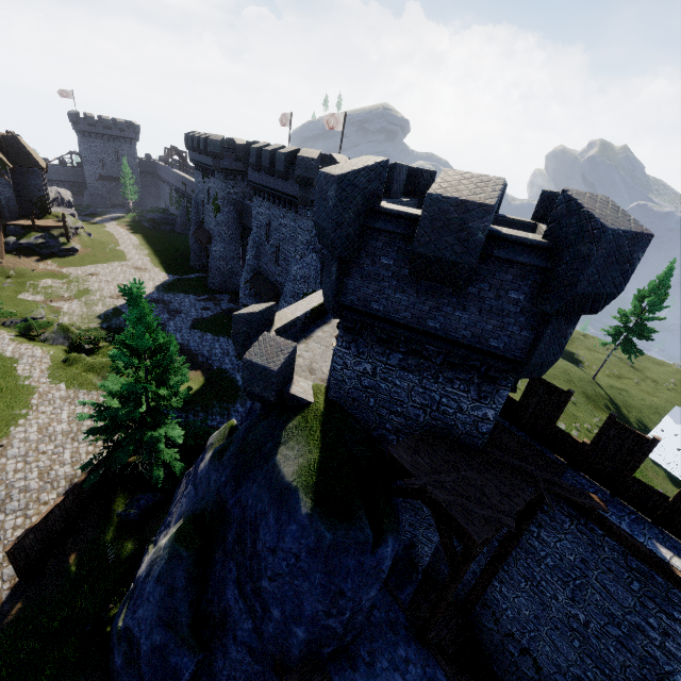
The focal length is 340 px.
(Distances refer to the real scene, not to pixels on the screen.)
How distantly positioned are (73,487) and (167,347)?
743cm

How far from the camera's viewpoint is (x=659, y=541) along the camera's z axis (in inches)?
318

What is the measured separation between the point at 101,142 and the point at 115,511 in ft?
268

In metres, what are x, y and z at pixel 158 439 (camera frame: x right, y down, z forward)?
(-8.15, 4.44, 15.20)

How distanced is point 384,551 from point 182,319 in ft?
108

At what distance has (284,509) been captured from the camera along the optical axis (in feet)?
31.1

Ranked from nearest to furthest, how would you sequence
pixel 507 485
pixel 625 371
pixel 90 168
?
pixel 507 485 < pixel 625 371 < pixel 90 168

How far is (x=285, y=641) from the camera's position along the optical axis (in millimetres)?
9133

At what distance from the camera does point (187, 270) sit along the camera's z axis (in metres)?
48.3

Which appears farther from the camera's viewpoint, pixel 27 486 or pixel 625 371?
pixel 625 371

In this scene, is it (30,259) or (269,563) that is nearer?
(269,563)

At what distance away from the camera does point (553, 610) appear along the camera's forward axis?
9.98 m

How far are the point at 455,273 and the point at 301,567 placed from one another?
27.3 feet

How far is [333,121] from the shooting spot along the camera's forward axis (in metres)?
34.3

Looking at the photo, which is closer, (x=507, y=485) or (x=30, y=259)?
(x=507, y=485)

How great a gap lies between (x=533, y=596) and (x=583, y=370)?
140 feet

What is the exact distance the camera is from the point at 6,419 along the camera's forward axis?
18031 millimetres

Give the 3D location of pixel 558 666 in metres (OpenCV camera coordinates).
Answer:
(6.49, 9.72, 10.15)

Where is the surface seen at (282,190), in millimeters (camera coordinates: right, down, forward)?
(-4463, -11505, 26203)

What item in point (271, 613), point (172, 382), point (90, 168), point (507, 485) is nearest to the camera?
point (507, 485)

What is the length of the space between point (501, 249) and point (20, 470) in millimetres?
22473

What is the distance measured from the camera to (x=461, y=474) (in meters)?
8.77

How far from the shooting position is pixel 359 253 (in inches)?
335
